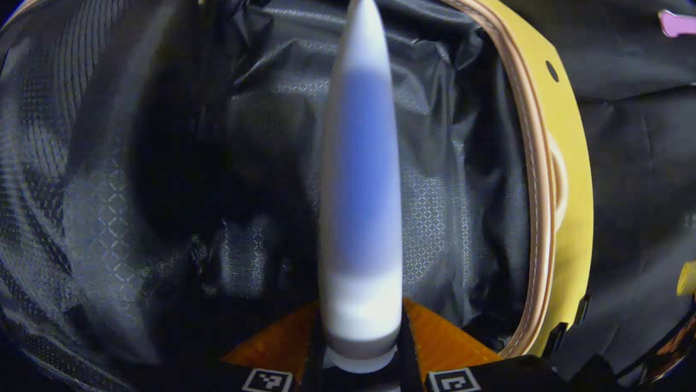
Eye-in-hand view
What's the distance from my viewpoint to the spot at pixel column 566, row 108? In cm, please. 39.2 cm.
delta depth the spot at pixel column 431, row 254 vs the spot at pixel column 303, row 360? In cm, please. 9.4 cm.
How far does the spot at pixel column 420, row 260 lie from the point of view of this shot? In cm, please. 16.6 cm.
